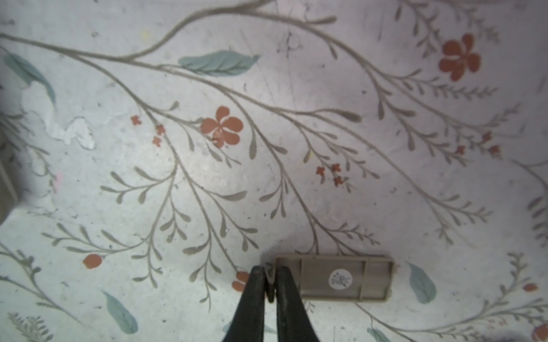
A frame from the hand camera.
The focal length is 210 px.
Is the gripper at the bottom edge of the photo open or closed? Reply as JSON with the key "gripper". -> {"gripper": "closed"}
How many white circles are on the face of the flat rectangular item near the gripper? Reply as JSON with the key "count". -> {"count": 1}
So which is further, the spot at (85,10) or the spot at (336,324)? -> The spot at (336,324)
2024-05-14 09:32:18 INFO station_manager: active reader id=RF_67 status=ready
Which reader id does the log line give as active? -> The active reader id is RF_67.
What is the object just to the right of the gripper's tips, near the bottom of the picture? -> It is a small, flat, greyish-beige rectangular piece with a pale round mark on it.
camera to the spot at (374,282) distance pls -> ~101 mm
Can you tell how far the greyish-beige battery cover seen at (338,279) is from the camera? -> ~100 mm
